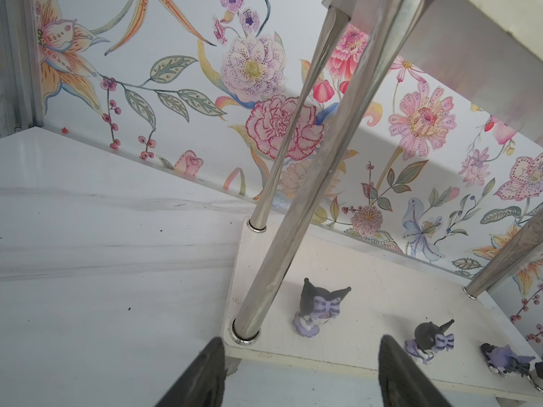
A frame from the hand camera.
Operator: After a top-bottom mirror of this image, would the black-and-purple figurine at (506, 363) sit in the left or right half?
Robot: right
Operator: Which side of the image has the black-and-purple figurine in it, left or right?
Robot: right
